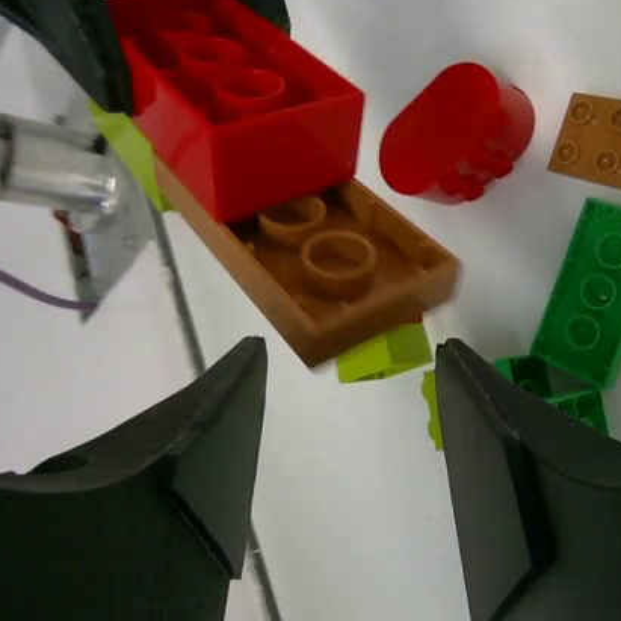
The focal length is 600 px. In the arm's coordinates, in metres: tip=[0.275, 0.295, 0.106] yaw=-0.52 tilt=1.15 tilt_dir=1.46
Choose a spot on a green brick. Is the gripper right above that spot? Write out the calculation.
Green brick: at (402, 349)
Going straight down, the gripper lands at: (539, 349)
Offset right in the picture: about -0.059 m
Offset up in the picture: about 0.000 m
Picture right, in the arm's axes = (cos(yaw), sin(yaw)) = (cos(-0.52), sin(-0.52)) = (0.868, -0.497)
Picture up, in the arm's axes = (-sin(yaw), cos(yaw)) = (0.497, 0.868)
Move = offset right * picture right + offset up * picture up = -0.059 * (0.868, -0.497) + 0.000 * (0.497, 0.868) = (-0.051, 0.029) m
Target = tip + move = (0.275, 0.295) + (-0.051, 0.029) = (0.224, 0.324) m
Distance to move = sqrt((-0.051)^2 + 0.029^2) = 0.059 m
Lined up (within 0.02 m)? 0.059 >= 0.02, so no
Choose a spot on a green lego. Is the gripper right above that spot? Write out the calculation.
Green lego: at (620, 244)
Going straight down, the gripper lands at: (539, 349)
Offset right in the picture: about 0.032 m
Offset up in the picture: about 0.037 m
Picture right, in the arm's axes = (cos(yaw), sin(yaw)) = (cos(-0.52), sin(-0.52)) = (0.868, -0.497)
Picture up, in the arm's axes = (-sin(yaw), cos(yaw)) = (0.497, 0.868)
Move = offset right * picture right + offset up * picture up = 0.032 * (0.868, -0.497) + 0.037 * (0.497, 0.868) = (0.046, 0.016) m
Target = tip + move = (0.275, 0.295) + (0.046, 0.016) = (0.321, 0.311) m
Distance to move = sqrt(0.046^2 + 0.016^2) = 0.049 m
Lined up (within 0.02 m)? 0.049 >= 0.02, so no
